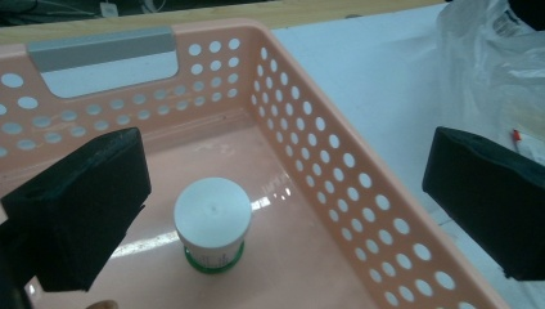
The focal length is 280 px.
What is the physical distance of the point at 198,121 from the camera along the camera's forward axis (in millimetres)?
243

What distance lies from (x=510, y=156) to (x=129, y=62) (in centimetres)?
30.2

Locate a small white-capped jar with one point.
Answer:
(212, 223)

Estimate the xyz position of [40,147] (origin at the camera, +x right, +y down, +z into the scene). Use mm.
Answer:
(-158, -5, 188)

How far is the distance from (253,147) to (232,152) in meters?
0.019

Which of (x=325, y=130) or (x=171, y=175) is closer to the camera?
(x=325, y=130)

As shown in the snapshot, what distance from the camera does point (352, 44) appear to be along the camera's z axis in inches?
14.15

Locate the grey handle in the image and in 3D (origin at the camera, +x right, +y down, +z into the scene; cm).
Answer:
(102, 49), at (-10.4, -6.4, 16.8)

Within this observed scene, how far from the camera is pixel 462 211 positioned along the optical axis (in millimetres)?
73

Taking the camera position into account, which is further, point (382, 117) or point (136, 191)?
point (382, 117)

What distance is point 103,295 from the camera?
16.2cm

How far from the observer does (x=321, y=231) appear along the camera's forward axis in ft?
0.678

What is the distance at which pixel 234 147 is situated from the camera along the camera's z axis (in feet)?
0.776

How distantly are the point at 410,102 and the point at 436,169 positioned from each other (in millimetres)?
260

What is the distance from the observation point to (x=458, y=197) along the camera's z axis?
7.4cm

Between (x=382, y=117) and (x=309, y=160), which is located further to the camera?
(x=382, y=117)

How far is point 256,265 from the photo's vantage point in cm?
18.5

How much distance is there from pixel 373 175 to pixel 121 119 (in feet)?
0.587

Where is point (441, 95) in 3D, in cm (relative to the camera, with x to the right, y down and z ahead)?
(19.2, -6.7, 31.5)
